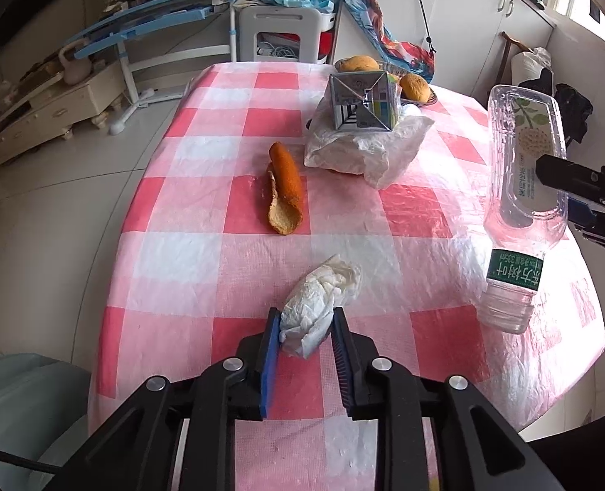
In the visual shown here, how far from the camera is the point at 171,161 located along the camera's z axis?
7.52 inches

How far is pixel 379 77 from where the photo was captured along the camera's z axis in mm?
139

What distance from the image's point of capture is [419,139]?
15.9 centimetres

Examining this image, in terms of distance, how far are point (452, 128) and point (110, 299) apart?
0.40 meters

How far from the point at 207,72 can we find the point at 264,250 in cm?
31.1

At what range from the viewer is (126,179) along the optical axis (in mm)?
760

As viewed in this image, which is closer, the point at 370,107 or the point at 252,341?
the point at 252,341

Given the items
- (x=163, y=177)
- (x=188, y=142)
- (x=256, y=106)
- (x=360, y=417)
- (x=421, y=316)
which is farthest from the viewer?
(x=256, y=106)

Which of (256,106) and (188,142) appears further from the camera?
(256,106)

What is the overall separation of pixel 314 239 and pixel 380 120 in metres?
0.10

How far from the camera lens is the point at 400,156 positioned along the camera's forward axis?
0.534 ft

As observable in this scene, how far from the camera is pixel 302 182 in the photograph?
0.19 meters

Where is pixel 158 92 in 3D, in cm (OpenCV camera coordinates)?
(-82.1, -88.2, 110.7)

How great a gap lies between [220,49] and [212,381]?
1299mm

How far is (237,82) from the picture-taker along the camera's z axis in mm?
279

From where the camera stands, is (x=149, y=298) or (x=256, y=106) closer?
(x=149, y=298)

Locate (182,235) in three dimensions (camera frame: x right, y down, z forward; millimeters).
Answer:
(-78, -7, 155)

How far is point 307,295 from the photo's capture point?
12.1 cm

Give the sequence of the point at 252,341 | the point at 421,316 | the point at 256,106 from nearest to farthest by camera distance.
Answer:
the point at 252,341, the point at 421,316, the point at 256,106

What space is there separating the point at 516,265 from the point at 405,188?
11.4cm

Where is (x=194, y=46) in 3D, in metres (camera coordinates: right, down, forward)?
(-0.556, -1.035, 0.939)

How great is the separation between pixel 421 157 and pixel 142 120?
129.0cm

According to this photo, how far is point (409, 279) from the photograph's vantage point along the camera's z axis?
154mm
